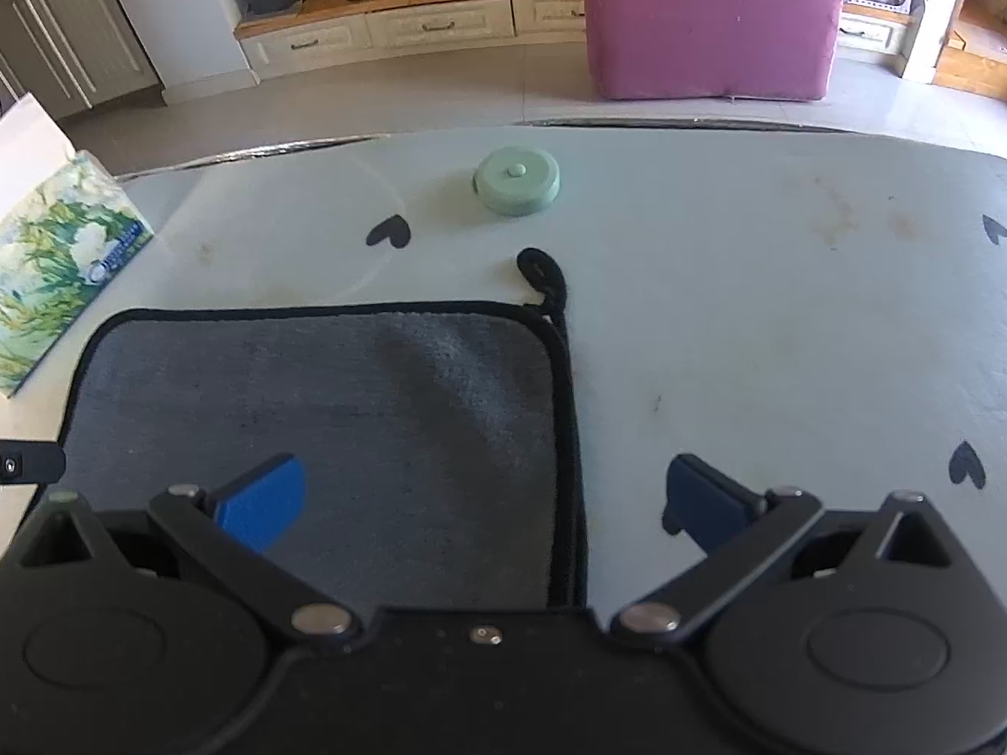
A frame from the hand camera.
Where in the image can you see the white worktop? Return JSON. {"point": [779, 324]}
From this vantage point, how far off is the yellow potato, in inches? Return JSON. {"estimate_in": null}
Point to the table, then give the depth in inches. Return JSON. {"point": [779, 279], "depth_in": 11.0}
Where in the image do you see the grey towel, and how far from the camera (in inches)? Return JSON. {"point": [328, 401], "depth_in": 10.5}
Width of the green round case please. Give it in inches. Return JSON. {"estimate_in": 2.1}
